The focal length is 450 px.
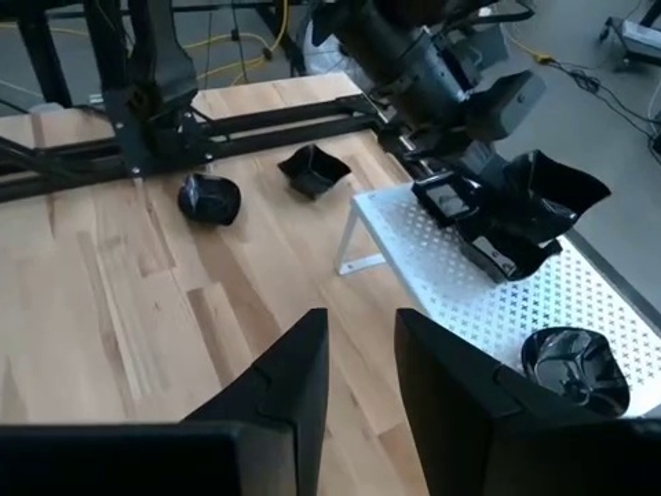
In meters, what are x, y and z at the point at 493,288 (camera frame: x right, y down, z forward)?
(0.166, 0.042, 0.460)

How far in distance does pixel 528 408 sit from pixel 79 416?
501 millimetres

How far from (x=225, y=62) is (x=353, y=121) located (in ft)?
6.406

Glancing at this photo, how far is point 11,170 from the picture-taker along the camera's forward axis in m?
0.619

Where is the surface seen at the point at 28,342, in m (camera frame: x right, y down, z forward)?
(-0.334, 0.104, 0.487)

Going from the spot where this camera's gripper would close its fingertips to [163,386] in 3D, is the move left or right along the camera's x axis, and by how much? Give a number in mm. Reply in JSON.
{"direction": "left", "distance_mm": 190}

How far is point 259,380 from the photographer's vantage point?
69mm

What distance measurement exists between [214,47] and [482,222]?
2.508 meters

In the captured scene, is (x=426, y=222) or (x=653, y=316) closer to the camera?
(x=426, y=222)

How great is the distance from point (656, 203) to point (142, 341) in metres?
2.677

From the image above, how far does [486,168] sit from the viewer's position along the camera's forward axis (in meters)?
0.391

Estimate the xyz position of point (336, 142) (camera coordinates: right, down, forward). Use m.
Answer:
(0.011, -0.183, 0.784)

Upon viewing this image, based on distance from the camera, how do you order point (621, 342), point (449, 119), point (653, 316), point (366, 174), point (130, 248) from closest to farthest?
point (449, 119) → point (621, 342) → point (130, 248) → point (366, 174) → point (653, 316)

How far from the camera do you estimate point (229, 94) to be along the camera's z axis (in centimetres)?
82.6

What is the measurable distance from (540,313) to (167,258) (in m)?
0.448

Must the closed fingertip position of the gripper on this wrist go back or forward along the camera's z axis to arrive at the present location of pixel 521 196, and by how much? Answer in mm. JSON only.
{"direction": "forward", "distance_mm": 286}

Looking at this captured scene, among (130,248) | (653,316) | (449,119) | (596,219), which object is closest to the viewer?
(449,119)

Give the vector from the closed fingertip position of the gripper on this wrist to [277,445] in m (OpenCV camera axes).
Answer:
(-0.015, 0.002, -0.062)

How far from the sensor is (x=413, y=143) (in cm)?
38.5

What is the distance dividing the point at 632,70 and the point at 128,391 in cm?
392.9

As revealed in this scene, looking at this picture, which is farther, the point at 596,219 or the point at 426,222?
the point at 596,219

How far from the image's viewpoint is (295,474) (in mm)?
59

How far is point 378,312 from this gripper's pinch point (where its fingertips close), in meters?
0.482

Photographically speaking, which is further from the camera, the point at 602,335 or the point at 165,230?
the point at 165,230

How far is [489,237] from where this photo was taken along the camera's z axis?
0.465 m

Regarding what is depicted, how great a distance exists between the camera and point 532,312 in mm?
448

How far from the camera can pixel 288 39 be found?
251.9cm
